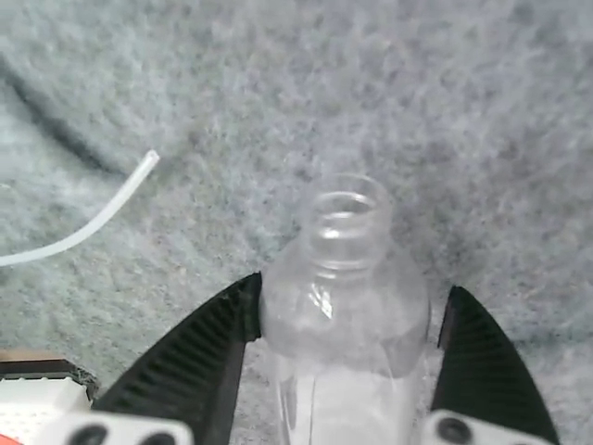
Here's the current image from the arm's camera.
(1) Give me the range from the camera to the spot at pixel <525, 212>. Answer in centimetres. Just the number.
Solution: 10.1
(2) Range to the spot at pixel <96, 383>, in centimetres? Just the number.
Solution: 19.3
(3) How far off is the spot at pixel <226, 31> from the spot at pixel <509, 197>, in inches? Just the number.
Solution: 2.9
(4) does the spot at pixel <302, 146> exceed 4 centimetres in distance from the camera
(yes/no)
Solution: Yes
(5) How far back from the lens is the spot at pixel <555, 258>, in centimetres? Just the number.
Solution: 10.7
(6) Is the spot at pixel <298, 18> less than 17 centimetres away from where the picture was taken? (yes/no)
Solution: Yes
